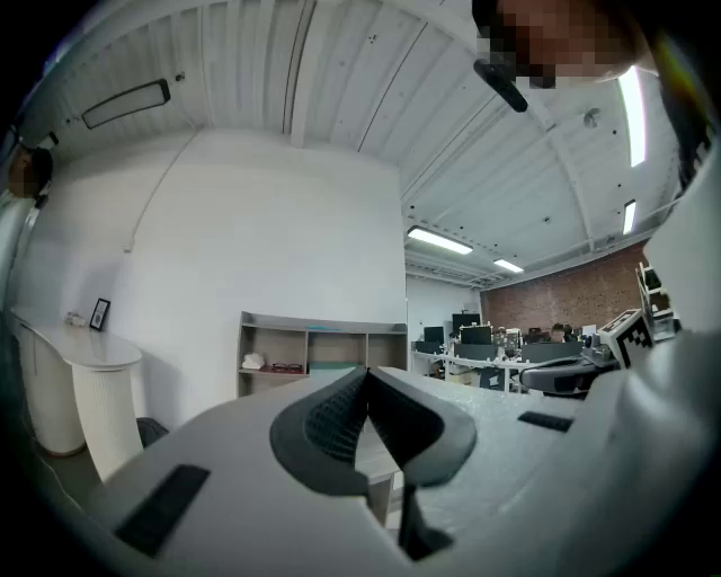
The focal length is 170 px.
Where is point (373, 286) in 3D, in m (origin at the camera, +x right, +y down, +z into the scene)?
(0.066, 0.005, 1.088)

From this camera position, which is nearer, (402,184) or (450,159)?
(450,159)

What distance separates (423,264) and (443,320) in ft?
5.710

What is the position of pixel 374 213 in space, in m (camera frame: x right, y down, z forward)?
(0.086, -0.553, 1.234)

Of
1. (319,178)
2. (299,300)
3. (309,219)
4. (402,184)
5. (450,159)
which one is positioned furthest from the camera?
(402,184)

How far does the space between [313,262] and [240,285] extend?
430 millimetres

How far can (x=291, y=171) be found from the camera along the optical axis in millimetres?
1048

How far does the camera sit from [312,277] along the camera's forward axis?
0.953 meters

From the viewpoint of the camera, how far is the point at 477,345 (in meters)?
2.395

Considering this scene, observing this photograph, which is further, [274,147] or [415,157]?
[415,157]

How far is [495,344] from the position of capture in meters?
2.186

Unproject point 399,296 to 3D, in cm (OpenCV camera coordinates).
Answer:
(24.8, 7.6, 114.7)

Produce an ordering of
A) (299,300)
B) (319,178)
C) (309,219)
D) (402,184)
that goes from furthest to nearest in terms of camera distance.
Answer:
(402,184), (319,178), (309,219), (299,300)

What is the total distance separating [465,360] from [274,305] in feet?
9.676

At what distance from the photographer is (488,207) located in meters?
1.987

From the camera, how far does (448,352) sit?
298.5 centimetres

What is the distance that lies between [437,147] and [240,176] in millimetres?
1680

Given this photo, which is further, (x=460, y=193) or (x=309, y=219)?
(x=460, y=193)

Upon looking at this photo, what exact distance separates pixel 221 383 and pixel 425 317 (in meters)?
4.247

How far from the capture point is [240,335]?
0.643m

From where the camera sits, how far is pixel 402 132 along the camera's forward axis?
1154 millimetres

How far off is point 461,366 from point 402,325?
2792 mm

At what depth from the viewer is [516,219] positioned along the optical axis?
2.097m
